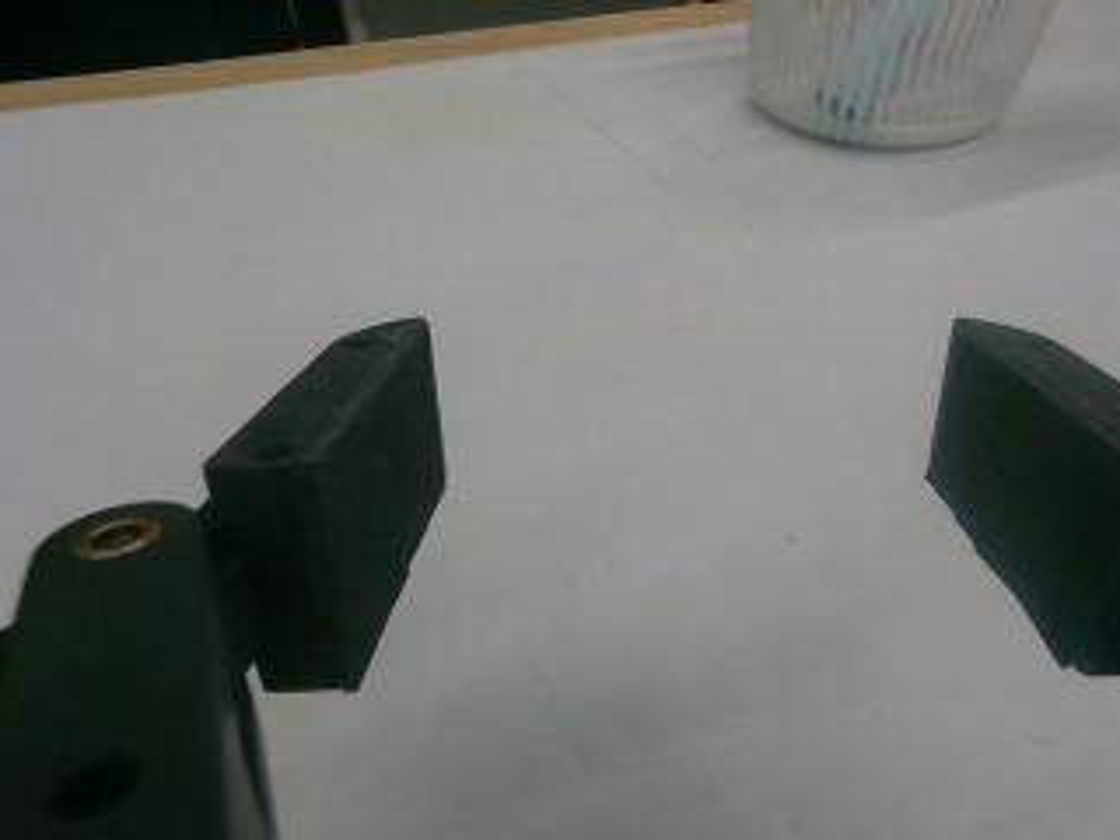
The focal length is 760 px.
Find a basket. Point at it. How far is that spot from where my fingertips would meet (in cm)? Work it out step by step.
Where the fingertips would meet: at (688, 387), depth ≈ 10.8 cm
Basket: at (904, 68), depth ≈ 30.1 cm
Forward = object depth − fingertip depth = 30.1 − 10.8 = 19.3 cm
Right of the fingertips ≈ 9.5 cm
Down from the fingertips ≈ -13.6 cm
Distance = √(forward² + right² + down²) = √(19.3² + 9.5² + (-13.6)²) = 25.4 cm
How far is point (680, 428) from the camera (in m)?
0.201
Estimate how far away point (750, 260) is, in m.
0.263
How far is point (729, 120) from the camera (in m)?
0.350
